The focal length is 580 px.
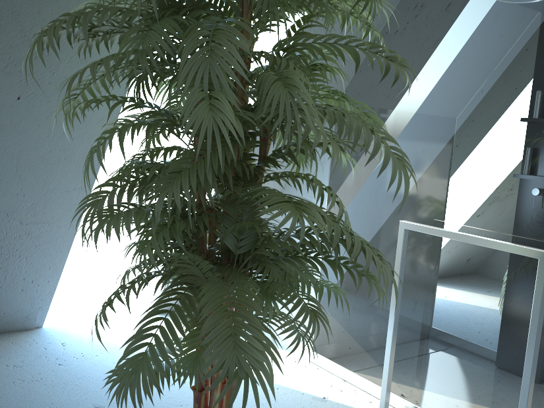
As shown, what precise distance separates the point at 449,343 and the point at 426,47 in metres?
1.25

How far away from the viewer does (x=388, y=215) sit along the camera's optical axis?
8.84ft

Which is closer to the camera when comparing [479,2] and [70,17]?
[70,17]

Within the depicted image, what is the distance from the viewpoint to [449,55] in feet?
7.99

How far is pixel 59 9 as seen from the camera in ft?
6.40

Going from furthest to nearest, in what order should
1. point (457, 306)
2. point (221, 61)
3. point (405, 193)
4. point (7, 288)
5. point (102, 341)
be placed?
1. point (102, 341)
2. point (7, 288)
3. point (457, 306)
4. point (405, 193)
5. point (221, 61)

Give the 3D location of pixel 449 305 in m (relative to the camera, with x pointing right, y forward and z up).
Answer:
(0.73, 2.45, -0.42)

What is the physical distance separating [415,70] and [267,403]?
5.24 ft

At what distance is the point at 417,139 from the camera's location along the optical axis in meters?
2.56

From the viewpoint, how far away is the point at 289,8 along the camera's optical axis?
1445 mm

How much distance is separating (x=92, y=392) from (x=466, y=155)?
1866 mm

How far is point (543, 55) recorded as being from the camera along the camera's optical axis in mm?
2131

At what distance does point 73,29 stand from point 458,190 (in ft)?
5.35

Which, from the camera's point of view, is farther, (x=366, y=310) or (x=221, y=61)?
(x=366, y=310)

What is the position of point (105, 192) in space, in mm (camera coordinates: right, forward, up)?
(-408, 1413, 29)

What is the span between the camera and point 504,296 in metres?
2.26

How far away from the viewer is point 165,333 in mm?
1412

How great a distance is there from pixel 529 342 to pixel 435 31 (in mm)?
1296

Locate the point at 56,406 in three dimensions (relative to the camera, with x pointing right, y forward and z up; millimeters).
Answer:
(-883, 2373, -829)

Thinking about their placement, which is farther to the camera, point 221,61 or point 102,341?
point 102,341

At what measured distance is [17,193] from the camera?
2.45m

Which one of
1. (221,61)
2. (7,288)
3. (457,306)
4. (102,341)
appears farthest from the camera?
(102,341)

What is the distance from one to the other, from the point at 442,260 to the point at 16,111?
1798mm
